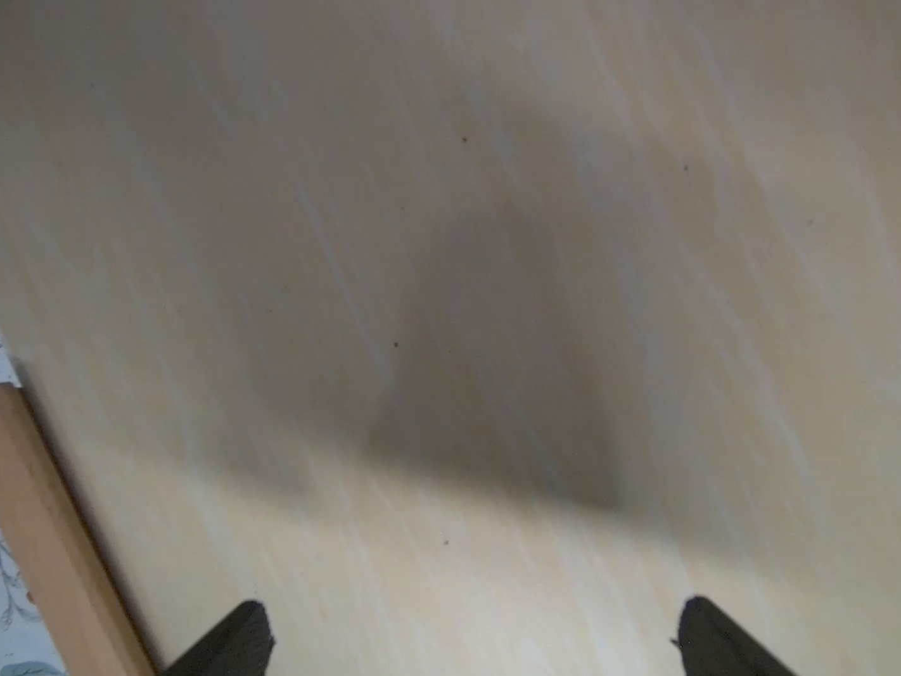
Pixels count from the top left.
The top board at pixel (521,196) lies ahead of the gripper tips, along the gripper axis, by 6.1cm.
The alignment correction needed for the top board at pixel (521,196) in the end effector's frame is 1.4cm right and 7.7cm up.
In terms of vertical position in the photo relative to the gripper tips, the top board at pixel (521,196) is further up.
